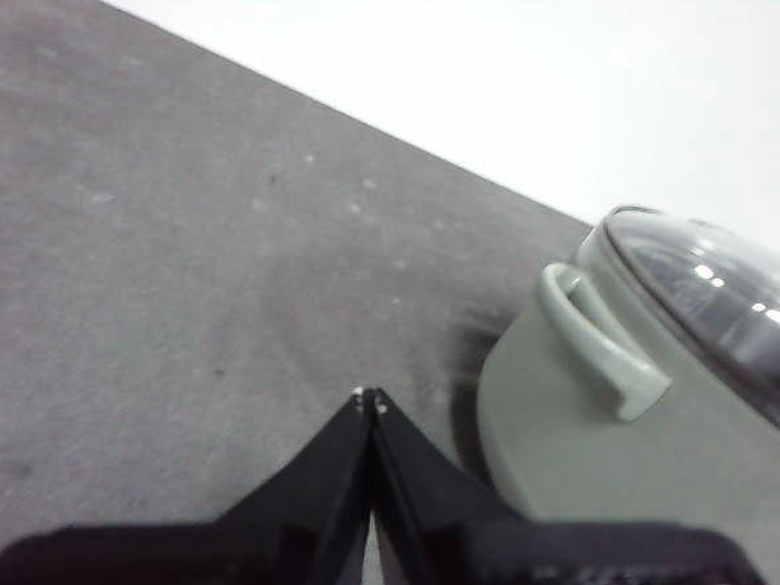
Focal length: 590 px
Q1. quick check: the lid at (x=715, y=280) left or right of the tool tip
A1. right

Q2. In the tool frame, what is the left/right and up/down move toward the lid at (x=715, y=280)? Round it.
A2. right 8 in; down 2 in

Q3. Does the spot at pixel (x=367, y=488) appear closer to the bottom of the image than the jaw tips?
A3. yes

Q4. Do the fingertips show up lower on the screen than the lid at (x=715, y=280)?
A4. yes

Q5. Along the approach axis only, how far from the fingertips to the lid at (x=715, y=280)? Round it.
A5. 9 in

